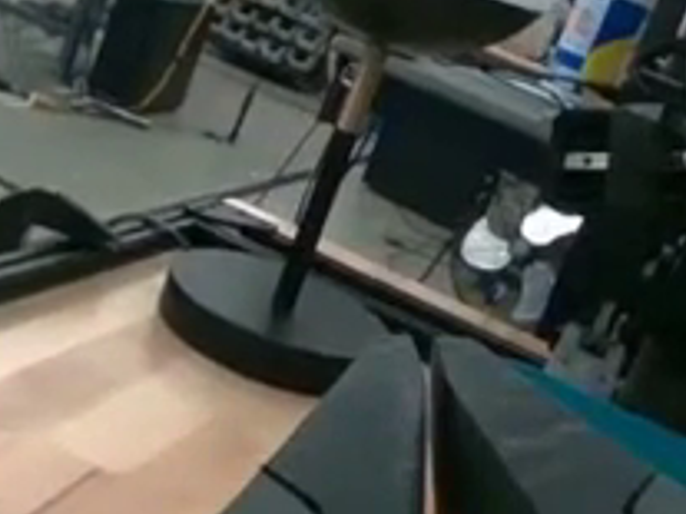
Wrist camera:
100 centimetres — is point x=137, y=439 closer than that to the camera?
=> yes
what is distance of point x=429, y=38 to the camera
=> roughly 60.4 centimetres
So how far away from us is point x=256, y=213 in this picture?
=> roughly 86.0 centimetres
Find the depth of point x=38, y=346.
=> roughly 56.8 centimetres
Looking at this photo, would you say point x=144, y=353 is nearer to the camera than point x=263, y=48?
=> yes
Now find how far point x=429, y=38 is from point x=137, y=439.
=> roughly 27.1 centimetres
